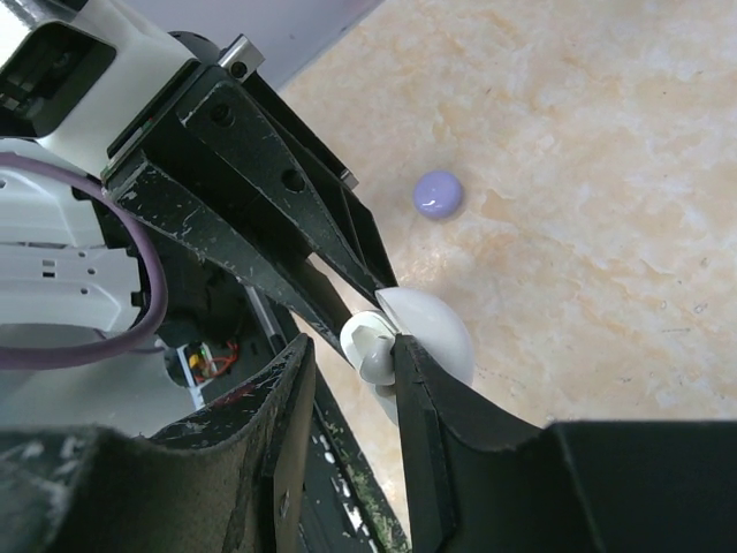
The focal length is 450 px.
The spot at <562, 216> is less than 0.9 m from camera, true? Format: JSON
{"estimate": true}

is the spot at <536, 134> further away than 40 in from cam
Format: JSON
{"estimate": false}

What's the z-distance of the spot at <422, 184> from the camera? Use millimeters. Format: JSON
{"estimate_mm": 457}

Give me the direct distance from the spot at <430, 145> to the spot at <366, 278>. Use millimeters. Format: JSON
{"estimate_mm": 356}

